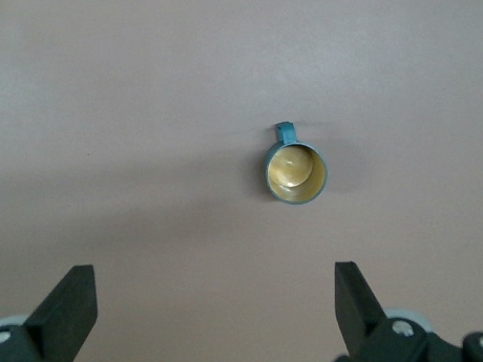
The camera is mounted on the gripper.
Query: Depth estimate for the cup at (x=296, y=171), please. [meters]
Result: 0.621 m
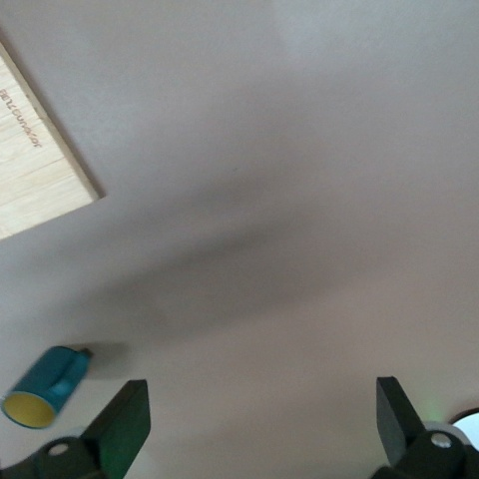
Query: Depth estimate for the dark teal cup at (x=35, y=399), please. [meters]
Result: 0.554 m
